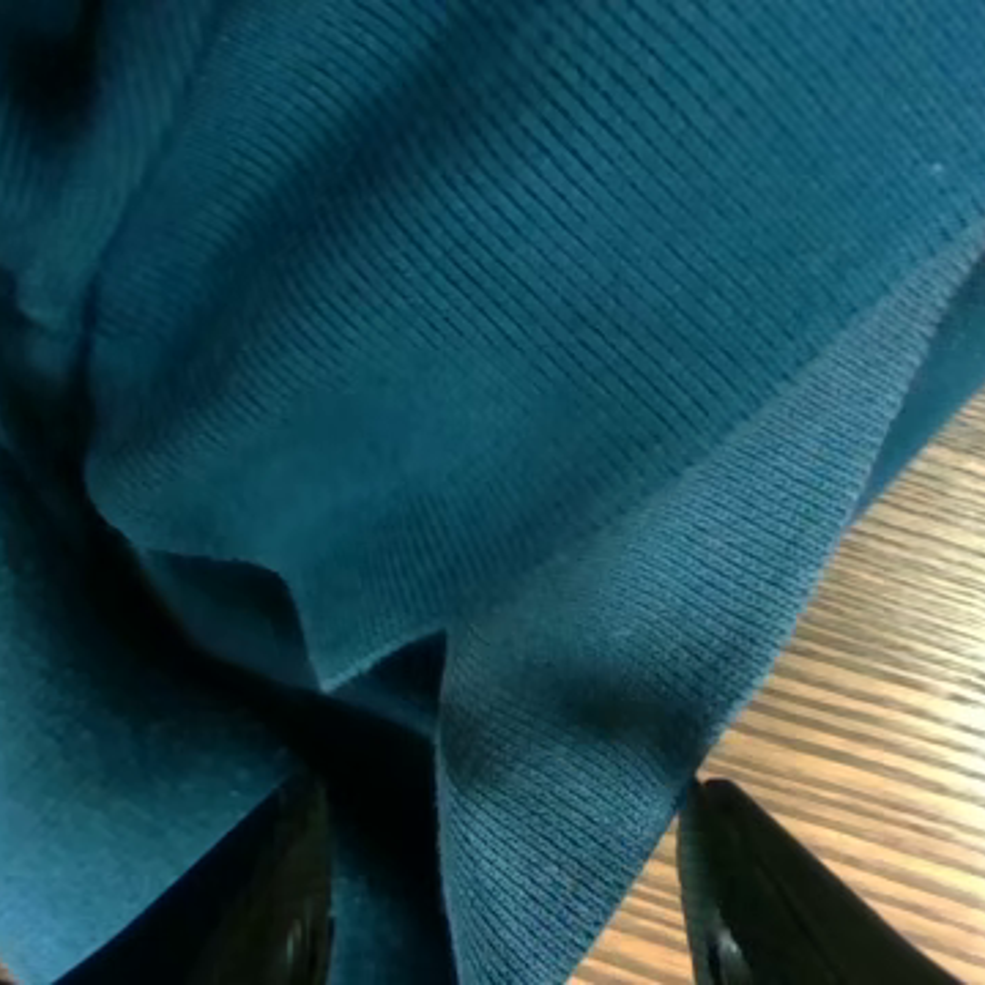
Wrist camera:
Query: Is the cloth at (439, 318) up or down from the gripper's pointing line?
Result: up
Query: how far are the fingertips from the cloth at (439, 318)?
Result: approx. 5.3 centimetres
